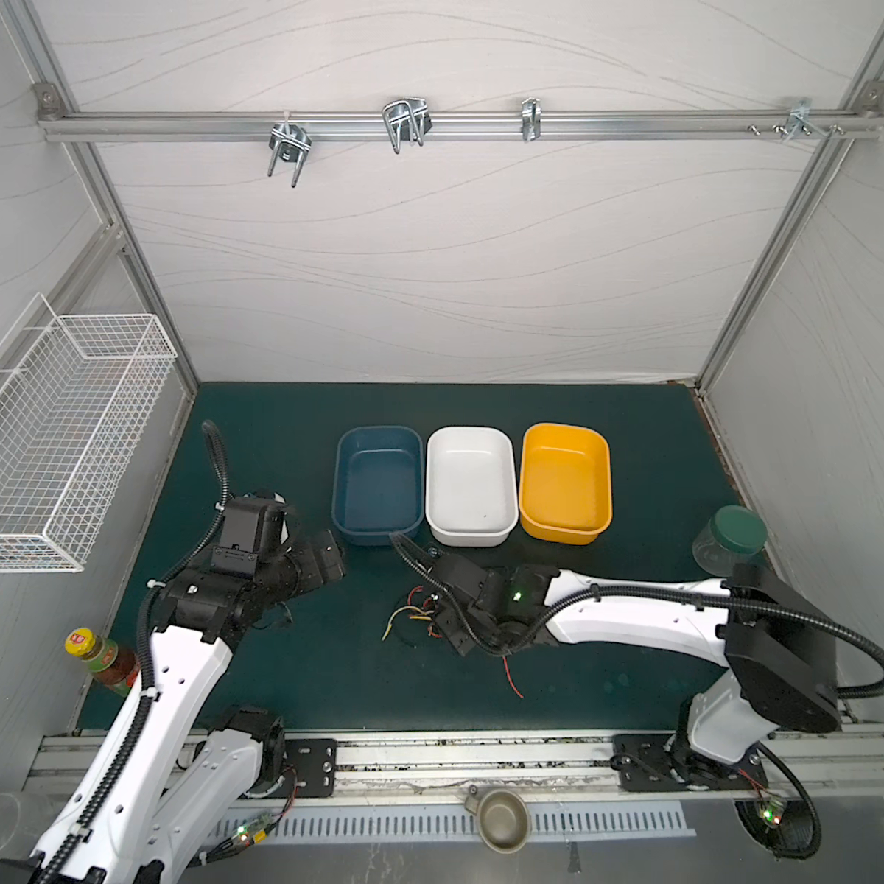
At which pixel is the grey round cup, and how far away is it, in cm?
(504, 823), 70.4 cm
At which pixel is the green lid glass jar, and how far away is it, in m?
(728, 541), 0.867 m
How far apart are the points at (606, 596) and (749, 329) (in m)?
0.859
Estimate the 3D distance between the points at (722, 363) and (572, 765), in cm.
88.6
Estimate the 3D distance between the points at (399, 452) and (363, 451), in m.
0.073
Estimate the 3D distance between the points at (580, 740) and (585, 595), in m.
0.378
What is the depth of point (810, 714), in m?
0.444
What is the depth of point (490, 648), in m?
0.620
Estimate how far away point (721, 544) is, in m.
0.877
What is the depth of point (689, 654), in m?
0.503
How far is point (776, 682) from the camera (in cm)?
42.8
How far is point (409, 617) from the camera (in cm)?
85.5
